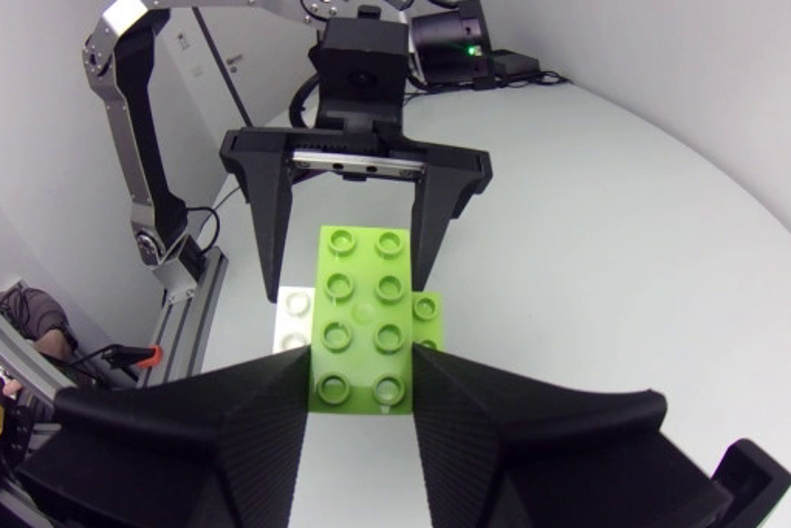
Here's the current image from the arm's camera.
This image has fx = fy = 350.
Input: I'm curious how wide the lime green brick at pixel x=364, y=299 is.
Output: 0.033 metres
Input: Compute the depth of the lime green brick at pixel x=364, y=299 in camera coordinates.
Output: 0.119 metres
